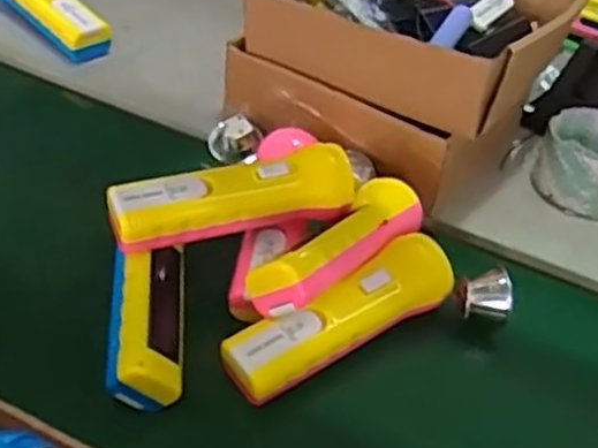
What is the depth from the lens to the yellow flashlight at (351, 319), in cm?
51.9
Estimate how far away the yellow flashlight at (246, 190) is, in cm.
53.1
